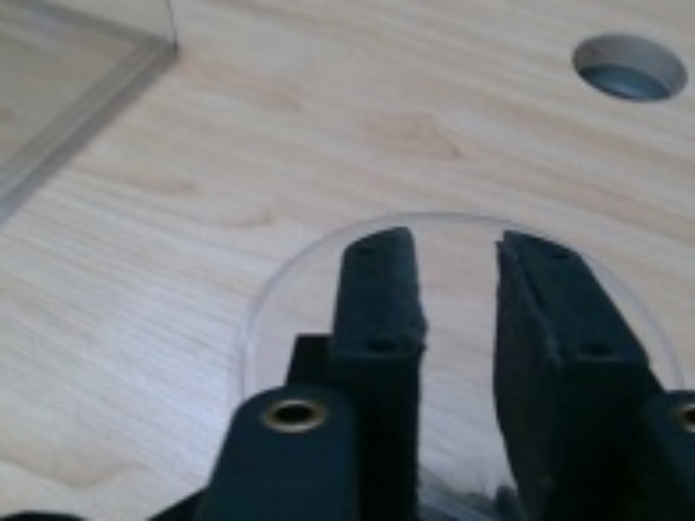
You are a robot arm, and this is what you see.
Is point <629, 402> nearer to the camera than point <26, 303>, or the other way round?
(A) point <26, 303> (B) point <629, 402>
(B) point <629, 402>
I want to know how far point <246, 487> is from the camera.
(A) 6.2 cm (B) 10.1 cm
(A) 6.2 cm
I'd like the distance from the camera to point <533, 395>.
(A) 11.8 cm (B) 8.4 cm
(B) 8.4 cm
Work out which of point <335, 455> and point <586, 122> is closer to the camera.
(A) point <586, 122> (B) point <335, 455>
(B) point <335, 455>
